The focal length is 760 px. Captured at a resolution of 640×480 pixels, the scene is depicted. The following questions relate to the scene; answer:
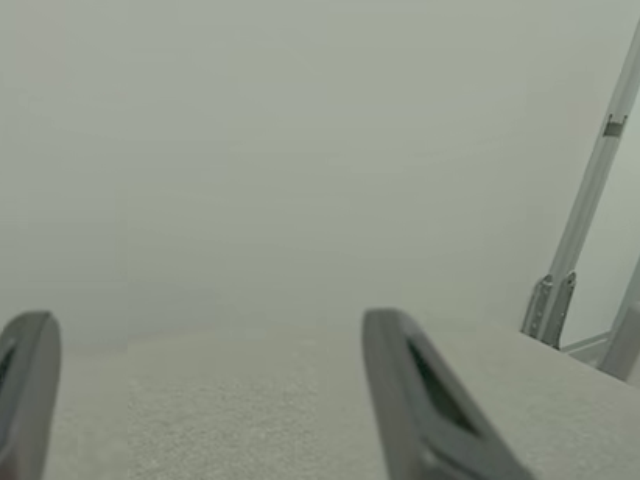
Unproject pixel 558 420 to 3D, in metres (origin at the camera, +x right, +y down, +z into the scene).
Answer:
(0.149, 0.115, 0.499)

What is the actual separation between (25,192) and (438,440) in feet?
2.183

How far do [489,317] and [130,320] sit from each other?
2.155 feet

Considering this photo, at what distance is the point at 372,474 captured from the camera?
15.02 inches

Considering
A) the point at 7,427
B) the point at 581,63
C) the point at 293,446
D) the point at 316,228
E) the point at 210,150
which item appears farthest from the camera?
the point at 581,63

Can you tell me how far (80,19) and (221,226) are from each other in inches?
10.91

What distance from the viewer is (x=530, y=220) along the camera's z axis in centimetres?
122.3

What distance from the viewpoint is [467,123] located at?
1046 mm

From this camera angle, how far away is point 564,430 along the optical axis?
48.7 cm

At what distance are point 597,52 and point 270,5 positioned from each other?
592mm

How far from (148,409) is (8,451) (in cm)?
33.7

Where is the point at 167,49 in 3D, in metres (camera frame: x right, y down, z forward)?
(-0.147, -0.182, 0.724)

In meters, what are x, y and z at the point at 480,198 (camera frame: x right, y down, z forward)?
(0.223, -0.057, 1.124)

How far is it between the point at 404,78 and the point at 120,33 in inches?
14.79

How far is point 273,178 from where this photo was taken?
2.842 feet

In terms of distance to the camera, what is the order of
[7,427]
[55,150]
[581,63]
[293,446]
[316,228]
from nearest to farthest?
1. [7,427]
2. [293,446]
3. [55,150]
4. [316,228]
5. [581,63]

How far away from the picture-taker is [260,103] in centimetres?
81.8

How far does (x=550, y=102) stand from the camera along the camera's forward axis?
3.750ft

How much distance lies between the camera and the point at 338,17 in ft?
2.766

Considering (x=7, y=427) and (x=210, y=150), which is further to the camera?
(x=210, y=150)

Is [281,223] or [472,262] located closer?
[281,223]

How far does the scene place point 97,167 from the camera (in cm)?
71.9

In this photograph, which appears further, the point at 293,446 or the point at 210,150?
the point at 210,150
